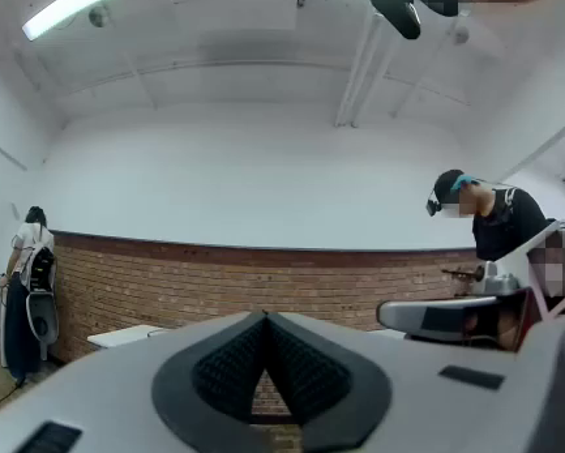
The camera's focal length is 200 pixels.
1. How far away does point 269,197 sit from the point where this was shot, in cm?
That's 173.4 cm.
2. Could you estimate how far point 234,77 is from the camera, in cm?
Approximately 182.9 cm.
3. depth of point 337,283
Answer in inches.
66.4 in, roughly.
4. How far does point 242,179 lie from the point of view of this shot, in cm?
Point 242,179 sits about 176.4 cm away.
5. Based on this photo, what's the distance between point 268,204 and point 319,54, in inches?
roughly 66.8 in
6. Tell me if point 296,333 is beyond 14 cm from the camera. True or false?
False
